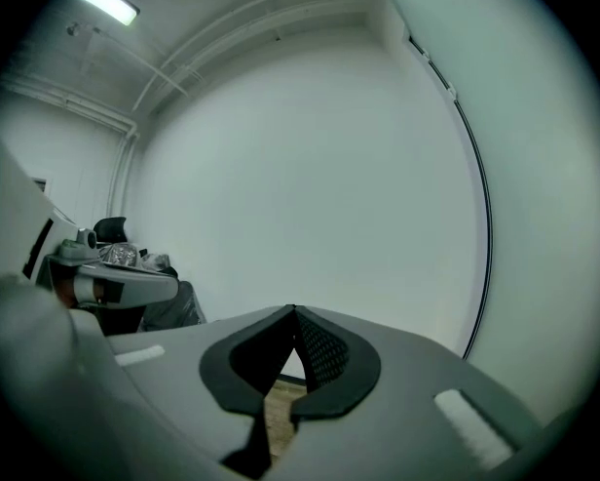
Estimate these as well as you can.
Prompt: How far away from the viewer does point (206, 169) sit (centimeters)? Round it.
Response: 91 centimeters

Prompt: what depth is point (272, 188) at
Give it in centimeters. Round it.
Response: 76 centimeters

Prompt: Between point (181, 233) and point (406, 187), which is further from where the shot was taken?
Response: point (181, 233)

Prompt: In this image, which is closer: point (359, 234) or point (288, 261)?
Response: point (359, 234)

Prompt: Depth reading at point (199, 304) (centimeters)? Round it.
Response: 98 centimeters

